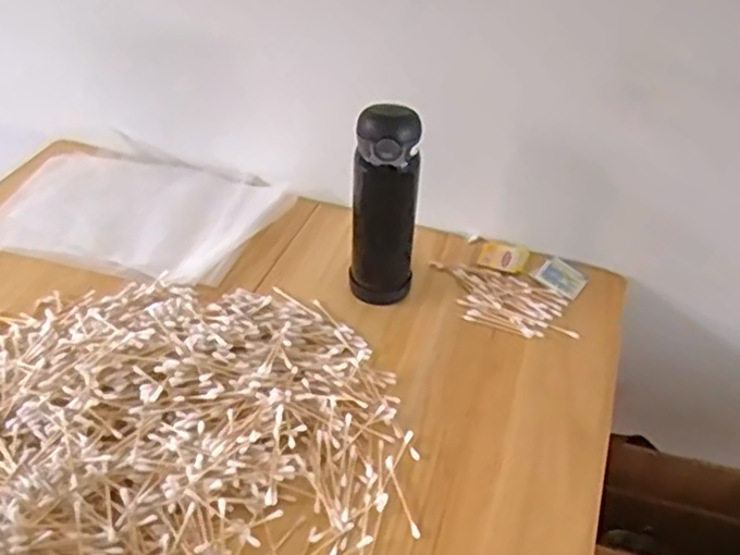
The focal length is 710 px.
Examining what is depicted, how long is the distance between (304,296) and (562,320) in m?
0.271

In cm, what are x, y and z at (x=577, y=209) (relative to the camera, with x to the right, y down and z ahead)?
(22.1, -7.3, 76.0)

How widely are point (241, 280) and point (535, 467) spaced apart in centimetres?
36.1

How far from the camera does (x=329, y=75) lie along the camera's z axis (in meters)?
0.763

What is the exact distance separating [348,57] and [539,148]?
0.712ft

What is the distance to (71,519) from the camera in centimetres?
53.7

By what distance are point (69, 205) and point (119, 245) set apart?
8.7 centimetres

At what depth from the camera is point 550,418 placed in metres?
0.651

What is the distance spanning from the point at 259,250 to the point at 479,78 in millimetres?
305

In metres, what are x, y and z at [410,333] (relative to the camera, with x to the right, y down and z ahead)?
(0.041, 0.056, 0.713)

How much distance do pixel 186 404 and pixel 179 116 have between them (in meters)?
0.411

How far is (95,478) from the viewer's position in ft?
1.833

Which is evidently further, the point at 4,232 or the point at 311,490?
the point at 4,232

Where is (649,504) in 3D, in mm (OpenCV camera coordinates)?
(317, 258, 807)

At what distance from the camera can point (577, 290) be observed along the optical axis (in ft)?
2.510

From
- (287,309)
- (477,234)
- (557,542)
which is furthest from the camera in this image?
(477,234)

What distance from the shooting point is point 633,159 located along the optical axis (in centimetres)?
69.1

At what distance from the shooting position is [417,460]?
617 mm

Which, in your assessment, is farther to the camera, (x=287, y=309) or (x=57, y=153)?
(x=57, y=153)

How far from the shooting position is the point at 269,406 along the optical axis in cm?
60.9

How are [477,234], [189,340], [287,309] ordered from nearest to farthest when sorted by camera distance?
1. [189,340]
2. [287,309]
3. [477,234]

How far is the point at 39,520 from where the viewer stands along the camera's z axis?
1.715 ft
